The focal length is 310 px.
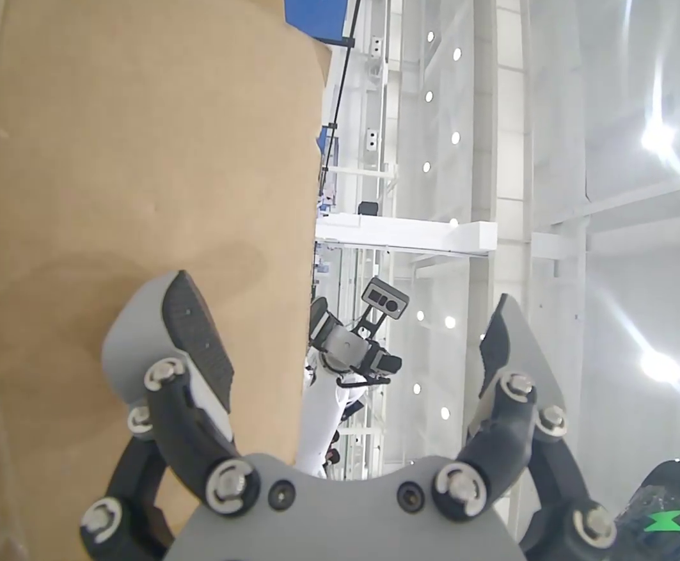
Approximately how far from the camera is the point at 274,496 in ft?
0.197

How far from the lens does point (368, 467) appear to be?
641.3cm

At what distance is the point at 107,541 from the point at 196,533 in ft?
0.087

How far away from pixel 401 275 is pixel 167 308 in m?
7.043

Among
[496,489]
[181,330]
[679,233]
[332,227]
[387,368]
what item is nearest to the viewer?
[496,489]

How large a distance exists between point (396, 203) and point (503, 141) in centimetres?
233.5

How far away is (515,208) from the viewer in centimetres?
493.8

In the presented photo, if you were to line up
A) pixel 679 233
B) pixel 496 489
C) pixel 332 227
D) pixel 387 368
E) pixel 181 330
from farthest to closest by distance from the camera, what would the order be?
pixel 332 227
pixel 679 233
pixel 387 368
pixel 181 330
pixel 496 489

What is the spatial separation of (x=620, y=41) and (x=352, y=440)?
771.2 cm

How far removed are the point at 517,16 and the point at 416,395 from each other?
7222 millimetres

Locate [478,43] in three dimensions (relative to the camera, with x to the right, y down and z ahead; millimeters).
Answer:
(2404, -4160, 5110)

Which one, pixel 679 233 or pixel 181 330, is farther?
pixel 679 233

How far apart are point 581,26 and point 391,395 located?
6921mm

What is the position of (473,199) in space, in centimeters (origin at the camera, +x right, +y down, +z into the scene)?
(243.5, -147.6, 553.9)

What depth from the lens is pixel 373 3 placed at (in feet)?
20.272

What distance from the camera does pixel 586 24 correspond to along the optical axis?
3.669 meters

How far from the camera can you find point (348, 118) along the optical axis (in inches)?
248.68

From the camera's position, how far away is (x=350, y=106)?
6311 mm

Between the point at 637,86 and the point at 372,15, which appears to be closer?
the point at 637,86

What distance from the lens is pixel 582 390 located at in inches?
162.64

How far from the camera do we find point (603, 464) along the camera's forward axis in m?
3.806

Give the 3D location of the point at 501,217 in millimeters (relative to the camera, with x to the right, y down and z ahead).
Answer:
(2646, -1036, 4930)

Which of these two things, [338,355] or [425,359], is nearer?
[338,355]
